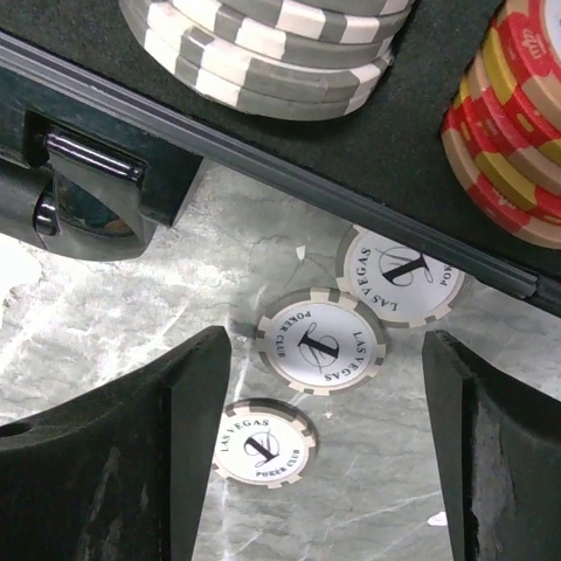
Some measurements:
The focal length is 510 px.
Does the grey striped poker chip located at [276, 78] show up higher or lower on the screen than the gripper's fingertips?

Higher

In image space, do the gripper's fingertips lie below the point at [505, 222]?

Yes

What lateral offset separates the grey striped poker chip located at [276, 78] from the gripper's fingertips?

Left by 0.1 in

